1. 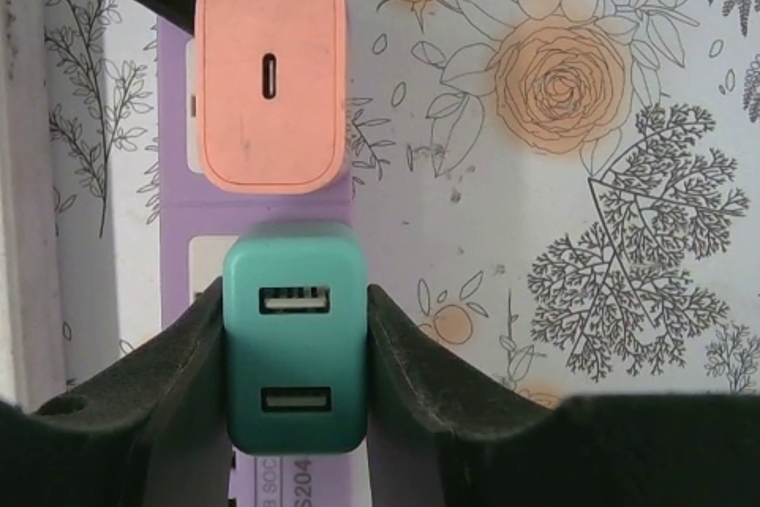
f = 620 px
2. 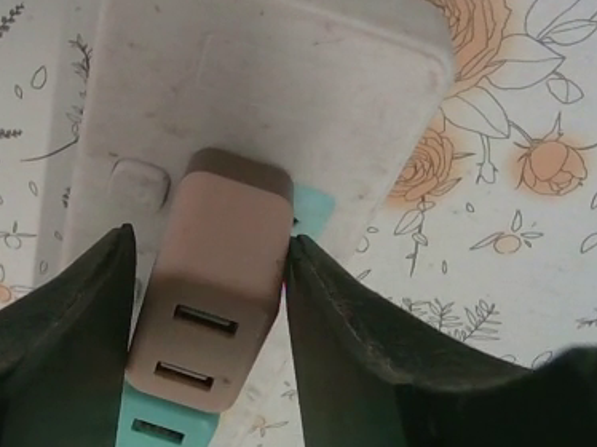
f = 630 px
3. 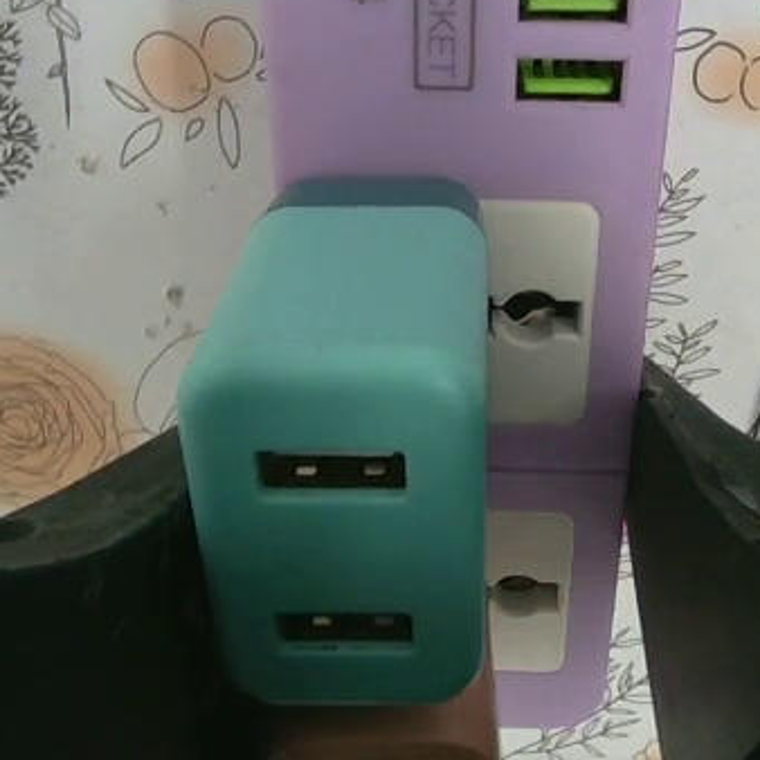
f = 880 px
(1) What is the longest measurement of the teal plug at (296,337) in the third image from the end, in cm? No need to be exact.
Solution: 4
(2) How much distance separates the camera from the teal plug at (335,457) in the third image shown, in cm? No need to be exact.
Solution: 8
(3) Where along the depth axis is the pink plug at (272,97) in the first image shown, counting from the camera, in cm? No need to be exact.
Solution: 11
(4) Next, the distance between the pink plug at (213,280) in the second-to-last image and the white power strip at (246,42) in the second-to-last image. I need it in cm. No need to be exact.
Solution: 5
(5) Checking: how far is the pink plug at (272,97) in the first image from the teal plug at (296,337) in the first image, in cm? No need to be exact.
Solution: 4
